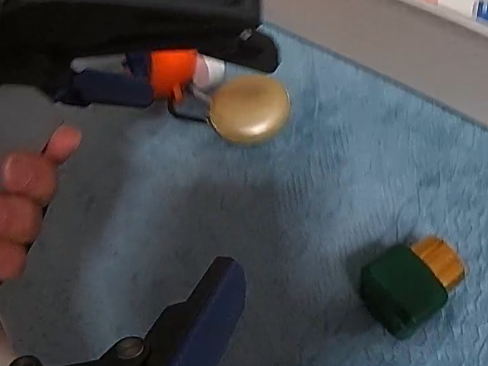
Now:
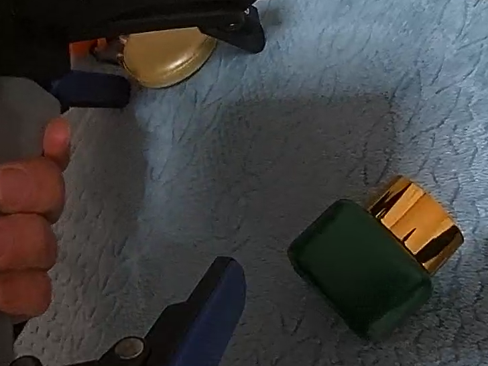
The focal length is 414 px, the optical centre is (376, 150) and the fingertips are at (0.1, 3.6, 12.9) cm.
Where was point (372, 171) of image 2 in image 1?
[402, 230]
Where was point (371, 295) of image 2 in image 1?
[413, 301]
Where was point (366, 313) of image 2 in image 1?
[409, 312]
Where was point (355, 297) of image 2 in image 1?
[398, 300]
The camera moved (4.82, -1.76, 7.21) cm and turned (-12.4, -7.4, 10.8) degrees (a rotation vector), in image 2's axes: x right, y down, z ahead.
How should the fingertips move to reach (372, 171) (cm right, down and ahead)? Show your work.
In image 1: (402, 230)
Lens distortion: small
Corrected for the turn = (402, 230) rotated by (12.4, 7.4, -10.8) degrees = (462, 129)
Disparity in x = 462 - 372 = 90 px
Pixels from centre = 462 - 376 = 86 px
Depth = (focal length × move right - pixels from centre × move ahead) / disparity = (414 × 4.82 - 86 × 7.21) / 90 = (1995.48 - 620.06) / 90 = 1375.42 / 90 = 15.3 cm
Right of the camera = (x - centre x) × depth / focal length = (372 - 376) × 15.3 / 414 = -0.1 cm
Down from the camera = (y - centre y) × depth / focal length = (171 - 150) × 15.3 / 414 = 0.8 cm
From the fingertips = (right, down, depth) - fingertips = (-0.1, 0.8, 15.3) - (0.1, 3.6, 12.9) = (-0.2, -2.8, 2.4) cm
Between the fingers? no
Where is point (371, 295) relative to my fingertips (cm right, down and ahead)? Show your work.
In image 1: (413, 301)
Lens distortion: small
Corrected for the turn = (413, 301) rotated by (12.4, 7.4, -10.8) degrees = (483, 194)
Disparity in x = 483 - 371 = 112 px
Pixels from centre = 483 - 376 = 107 px
Depth = (focal length × move right - pixels from centre × move ahead) / disparity = (414 × 4.82 - 107 × 7.21) / 112 = (1995.48 - 771.47) / 112 = 1224.01 / 112 = 10.9 cm
Right of the camera ≈ -0.2 cm
Down from the camera ≈ 4.0 cm
From the fingertips = (right, down, depth) - fingertips = (-0.2, 4.0, 10.9) - (0.1, 3.6, 12.9) = (-0.3, 0.4, -2.0) cm
Between the fingers? yes
